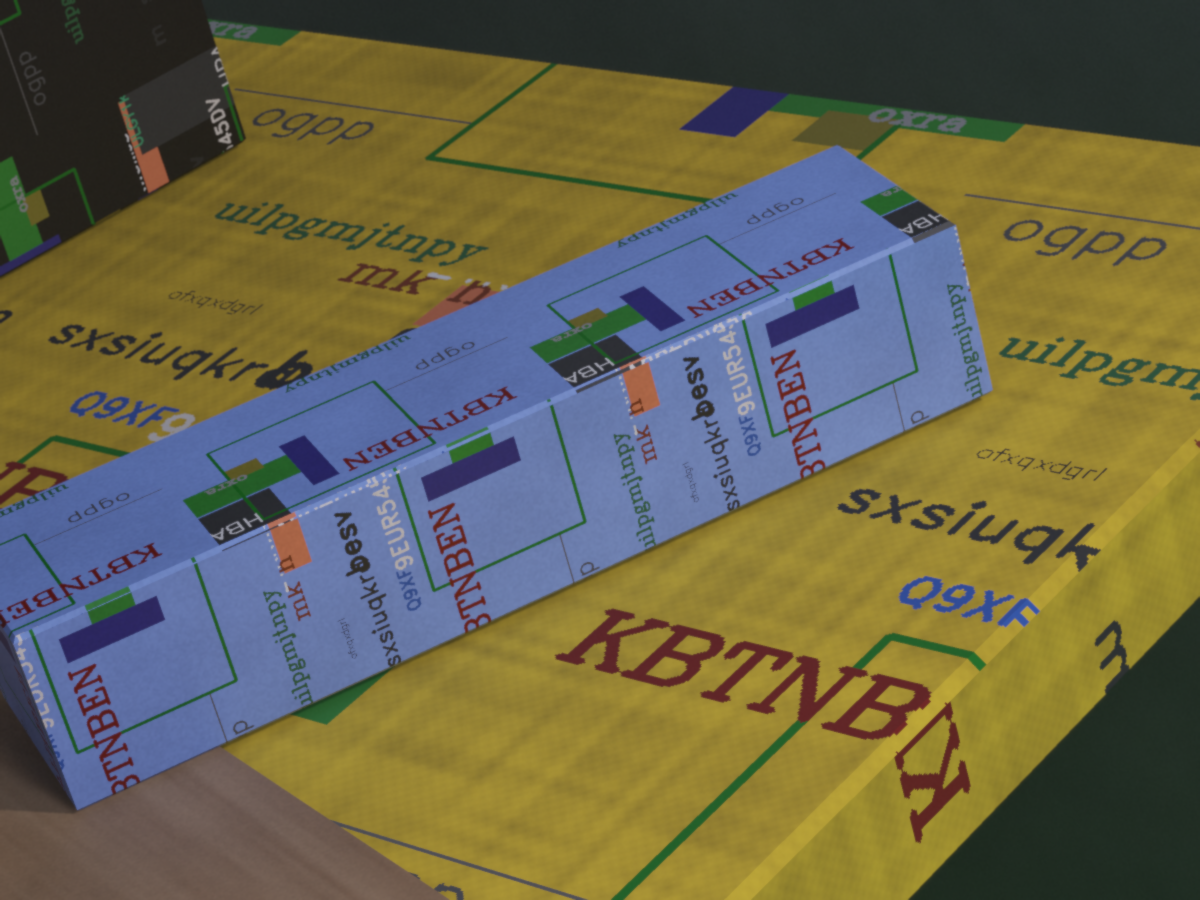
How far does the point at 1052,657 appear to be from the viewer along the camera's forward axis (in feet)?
2.090

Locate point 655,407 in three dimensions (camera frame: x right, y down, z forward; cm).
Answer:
(0.9, -0.7, 66.0)

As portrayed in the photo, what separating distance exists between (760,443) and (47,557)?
12.3 cm

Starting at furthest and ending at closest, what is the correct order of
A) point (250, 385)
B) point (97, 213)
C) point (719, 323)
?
point (97, 213) > point (250, 385) > point (719, 323)

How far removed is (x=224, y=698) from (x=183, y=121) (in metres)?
0.231

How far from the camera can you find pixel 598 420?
2.152 ft

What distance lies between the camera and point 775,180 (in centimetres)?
70.0

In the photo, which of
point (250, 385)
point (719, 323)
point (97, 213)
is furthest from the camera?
point (97, 213)

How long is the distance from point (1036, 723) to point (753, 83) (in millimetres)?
360

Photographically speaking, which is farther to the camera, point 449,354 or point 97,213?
point 97,213

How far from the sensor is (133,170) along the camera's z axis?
2.762ft

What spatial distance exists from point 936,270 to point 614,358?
60 millimetres

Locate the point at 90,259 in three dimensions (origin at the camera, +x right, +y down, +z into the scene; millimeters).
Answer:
(-108, -40, 829)

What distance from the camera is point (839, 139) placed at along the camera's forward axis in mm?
791

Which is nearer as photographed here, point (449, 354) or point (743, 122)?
point (449, 354)

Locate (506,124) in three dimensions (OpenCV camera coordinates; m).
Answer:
(-0.020, -0.070, 0.836)

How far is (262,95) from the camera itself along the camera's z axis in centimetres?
88.1

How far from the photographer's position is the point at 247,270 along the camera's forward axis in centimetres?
80.6

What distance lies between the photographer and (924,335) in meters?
0.677

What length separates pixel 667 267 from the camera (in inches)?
26.83

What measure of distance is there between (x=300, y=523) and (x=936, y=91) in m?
0.331

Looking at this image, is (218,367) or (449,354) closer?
(449,354)

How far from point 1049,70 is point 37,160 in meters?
0.237
